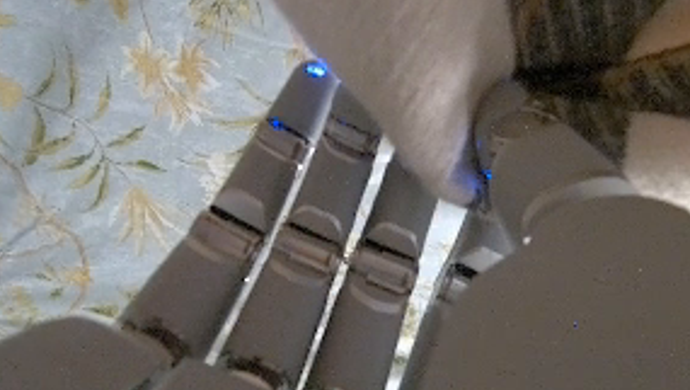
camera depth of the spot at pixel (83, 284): 803 millimeters
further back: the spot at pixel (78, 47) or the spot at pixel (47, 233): The spot at pixel (47, 233)
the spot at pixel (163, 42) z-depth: 647 millimeters
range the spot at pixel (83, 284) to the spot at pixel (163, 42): 366 millimeters
